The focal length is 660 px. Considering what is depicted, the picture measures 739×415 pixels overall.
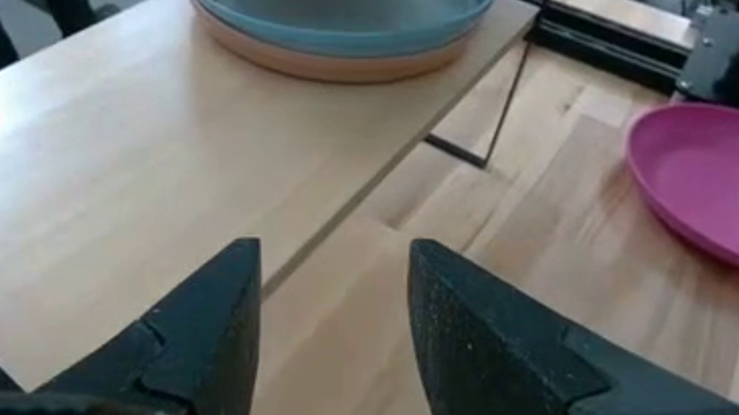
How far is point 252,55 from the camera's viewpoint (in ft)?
1.16

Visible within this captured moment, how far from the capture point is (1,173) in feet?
0.89

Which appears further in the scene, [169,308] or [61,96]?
[61,96]

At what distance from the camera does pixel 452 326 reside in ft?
0.29

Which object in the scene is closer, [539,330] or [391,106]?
[539,330]

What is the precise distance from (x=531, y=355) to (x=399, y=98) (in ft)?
0.97

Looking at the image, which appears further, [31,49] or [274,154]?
[31,49]

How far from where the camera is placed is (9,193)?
265mm

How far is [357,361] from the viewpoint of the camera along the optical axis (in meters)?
0.41

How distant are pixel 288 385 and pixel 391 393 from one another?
0.06 meters

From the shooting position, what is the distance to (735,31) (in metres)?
0.72

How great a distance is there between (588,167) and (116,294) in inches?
17.57

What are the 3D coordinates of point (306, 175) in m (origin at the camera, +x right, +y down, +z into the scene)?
(-0.030, -0.015, 0.303)

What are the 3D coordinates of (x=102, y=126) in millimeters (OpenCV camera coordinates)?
(-131, -39, 304)

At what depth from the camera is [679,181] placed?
0.58 m

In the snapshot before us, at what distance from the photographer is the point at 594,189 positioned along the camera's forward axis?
0.56m

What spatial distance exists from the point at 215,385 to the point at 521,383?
31 millimetres
